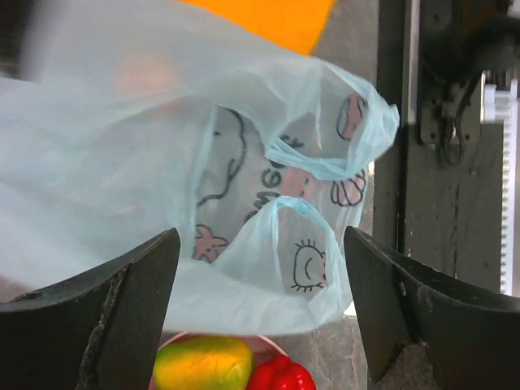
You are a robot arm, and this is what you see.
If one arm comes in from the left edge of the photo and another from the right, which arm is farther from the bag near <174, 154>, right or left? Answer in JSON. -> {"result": "right"}
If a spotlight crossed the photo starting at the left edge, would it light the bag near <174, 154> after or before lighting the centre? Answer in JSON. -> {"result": "before"}
